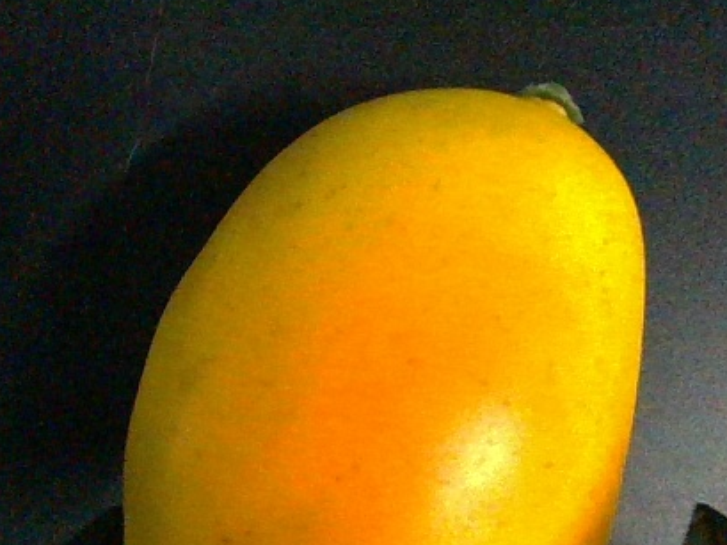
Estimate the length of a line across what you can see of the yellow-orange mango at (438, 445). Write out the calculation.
Actual size: about 5.4 cm
Edges: (130, 427), (625, 457)
Size in pixels = sqrt((625 - 130)^2 + (457 - 427)^2) = 496 px
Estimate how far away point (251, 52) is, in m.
0.110
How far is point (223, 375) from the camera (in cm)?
7.0
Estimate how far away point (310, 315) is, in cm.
6.7
